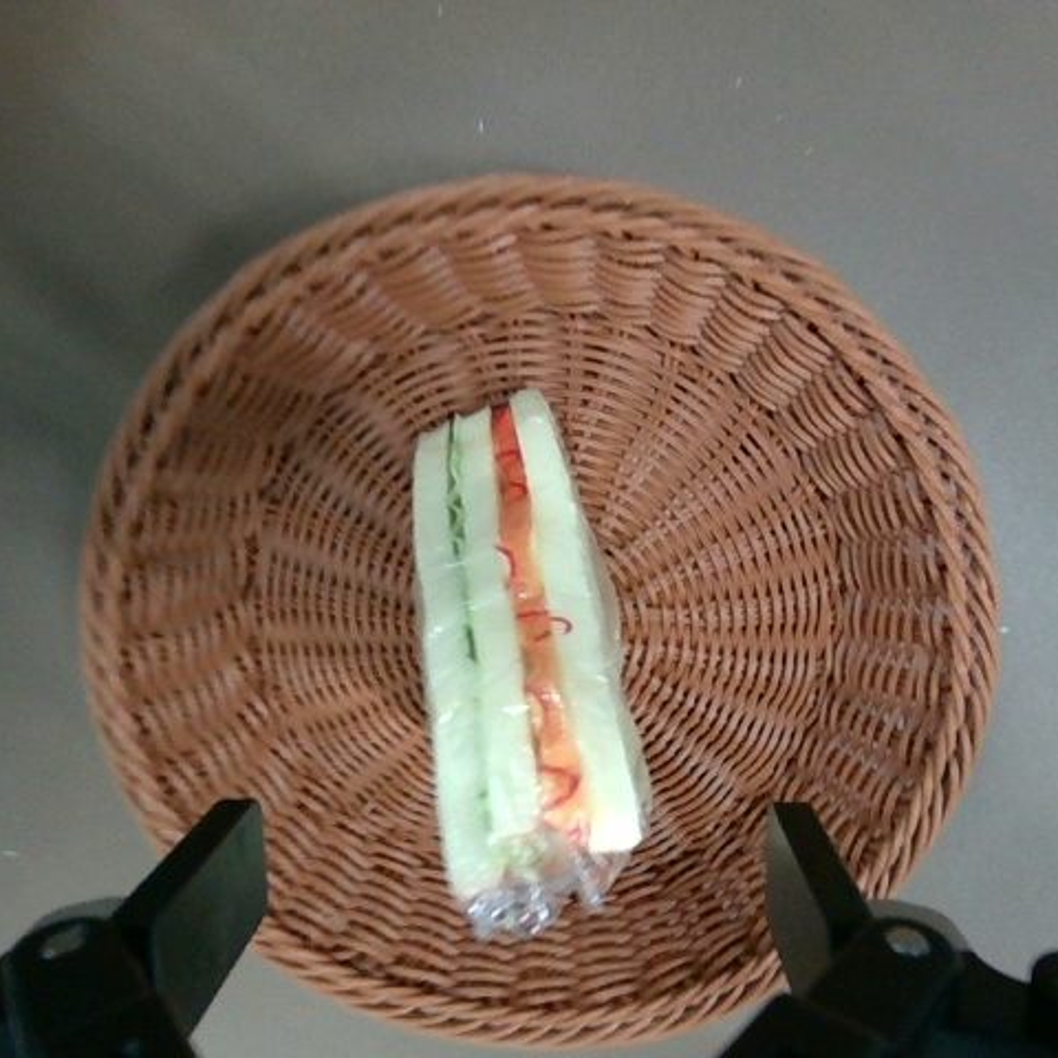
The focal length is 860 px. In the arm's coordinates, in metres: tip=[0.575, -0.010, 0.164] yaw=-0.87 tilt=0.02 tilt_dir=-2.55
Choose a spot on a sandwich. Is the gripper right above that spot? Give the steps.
Sandwich: at (521, 662)
Spot straight below the gripper: (537, 706)
Gap right in the picture ≈ -0.005 m
Gap up in the picture ≈ 0.008 m
Picture right, in the arm's axes = (cos(yaw), sin(yaw)) = (cos(-0.87), sin(-0.87)) = (0.645, -0.764)
Picture up, in the arm's axes = (-sin(yaw), cos(yaw)) = (0.764, 0.645)
Move = gap right × picture right + gap up × picture up = -0.005 × (0.645, -0.764) + 0.008 × (0.764, 0.645) = (0.003, 0.009) m
New position = tip + move = (0.575, -0.010) + (0.003, 0.009) = (0.578, -0.001) m
Distance to move = √(0.003² + 0.009²) = 0.009 m
Lined up (within 0.02 m)? 0.009 < 0.02, so yes
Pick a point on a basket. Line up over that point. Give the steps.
Basket: at (801, 508)
Spot straight below the gripper: (537, 706)
Gap right in the picture ≈ 0.090 m
Gap up in the picture ≈ 0.034 m
Picture right, in the arm's axes = (cos(yaw), sin(yaw)) = (cos(-0.87), sin(-0.87)) = (0.645, -0.764)
Picture up, in the arm's axes = (-sin(yaw), cos(yaw)) = (0.764, 0.645)
Move = gap right × picture right + gap up × picture up = 0.090 × (0.645, -0.764) + 0.034 × (0.764, 0.645) = (0.084, -0.047) m
New position = tip + move = (0.575, -0.010) + (0.084, -0.047) = (0.659, -0.057) m
Distance to move = √(0.084² + (-0.047)²) = 0.096 m
Lined up already (within 0.02 m)? 0.096 ≥ 0.02, so no
